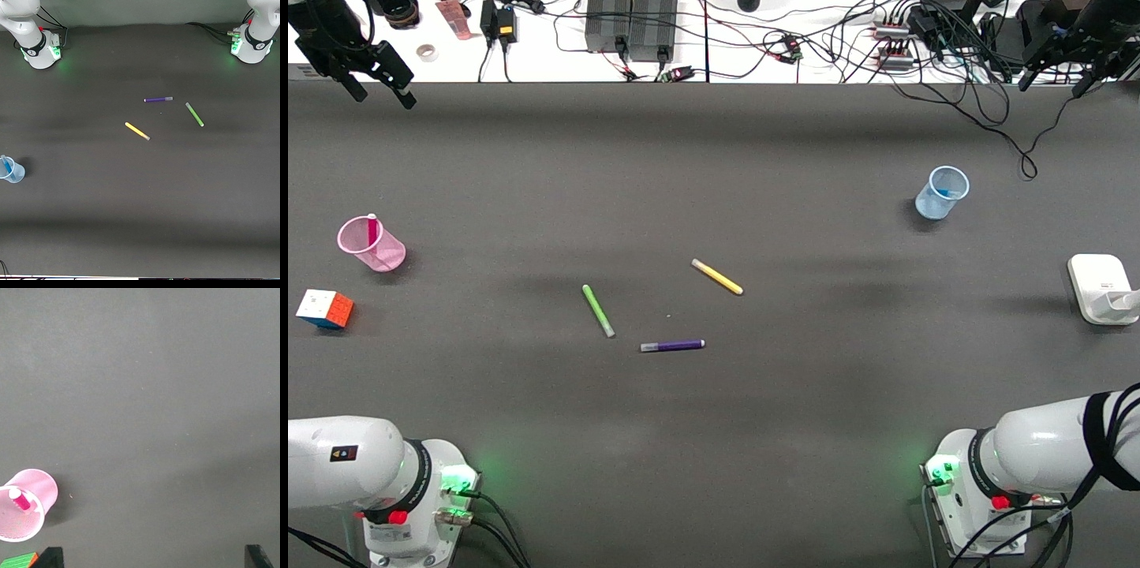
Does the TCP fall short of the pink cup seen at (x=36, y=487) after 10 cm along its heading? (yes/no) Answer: Yes.
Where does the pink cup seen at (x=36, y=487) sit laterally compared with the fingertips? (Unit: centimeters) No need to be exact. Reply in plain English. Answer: To line the gripper up with the pink cup seen at (x=36, y=487), it needs to move 21 cm to the left.
